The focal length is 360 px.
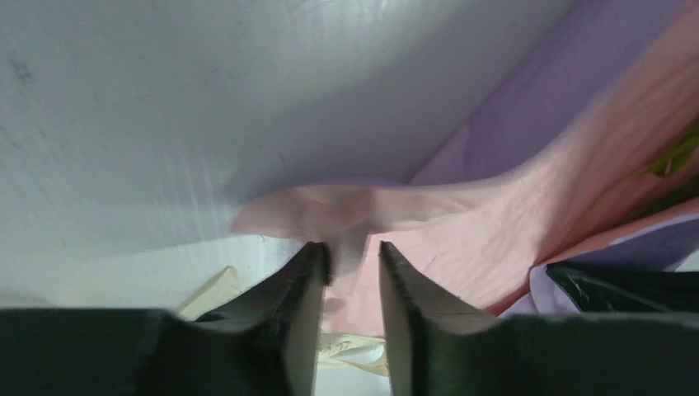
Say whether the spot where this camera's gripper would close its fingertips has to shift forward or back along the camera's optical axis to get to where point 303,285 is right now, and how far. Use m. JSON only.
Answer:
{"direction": "back", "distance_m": 0.055}

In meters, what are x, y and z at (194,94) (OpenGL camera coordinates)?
(-0.051, 0.037, -0.115)

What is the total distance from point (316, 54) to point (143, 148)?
6.7 centimetres

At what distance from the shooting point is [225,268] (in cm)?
18.3

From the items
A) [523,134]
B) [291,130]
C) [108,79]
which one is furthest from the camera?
[523,134]

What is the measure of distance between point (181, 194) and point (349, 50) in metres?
0.084

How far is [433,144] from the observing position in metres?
0.163

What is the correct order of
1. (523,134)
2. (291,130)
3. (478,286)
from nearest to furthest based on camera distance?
(291,130)
(523,134)
(478,286)

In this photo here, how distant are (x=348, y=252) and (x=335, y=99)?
0.063 meters

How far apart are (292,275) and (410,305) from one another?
1.41 inches

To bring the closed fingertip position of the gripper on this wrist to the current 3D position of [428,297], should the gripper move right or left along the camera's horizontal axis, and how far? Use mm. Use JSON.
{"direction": "right", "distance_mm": 20}

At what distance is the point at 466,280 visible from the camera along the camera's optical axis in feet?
0.778

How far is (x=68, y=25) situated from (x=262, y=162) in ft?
0.227

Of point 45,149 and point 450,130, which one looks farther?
point 450,130

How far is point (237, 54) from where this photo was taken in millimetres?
110

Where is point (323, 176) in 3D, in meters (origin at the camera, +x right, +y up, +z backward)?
(-0.012, 0.014, -0.154)

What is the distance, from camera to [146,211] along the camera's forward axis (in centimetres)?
14.2

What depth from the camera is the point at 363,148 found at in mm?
152

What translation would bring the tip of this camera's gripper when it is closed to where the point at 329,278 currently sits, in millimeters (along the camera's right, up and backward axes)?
(-9, -12, -10)

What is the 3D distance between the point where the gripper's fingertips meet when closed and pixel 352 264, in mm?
11

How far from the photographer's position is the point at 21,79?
0.322 ft

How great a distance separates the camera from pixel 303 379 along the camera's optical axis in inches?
3.50

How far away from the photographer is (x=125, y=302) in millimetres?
177

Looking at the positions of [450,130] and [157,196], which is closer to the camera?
[157,196]

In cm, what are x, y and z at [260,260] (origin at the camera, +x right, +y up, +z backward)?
(-4.7, -2.6, -18.4)

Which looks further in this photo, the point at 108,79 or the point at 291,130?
the point at 291,130

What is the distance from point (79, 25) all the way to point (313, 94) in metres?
0.068
